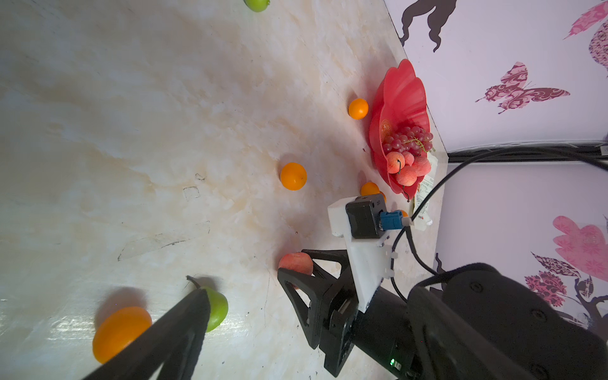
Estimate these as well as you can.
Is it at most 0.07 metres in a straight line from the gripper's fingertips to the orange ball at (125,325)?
No.
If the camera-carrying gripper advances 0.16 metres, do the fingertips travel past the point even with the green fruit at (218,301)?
Yes.
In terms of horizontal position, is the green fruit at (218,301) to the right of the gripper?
No.
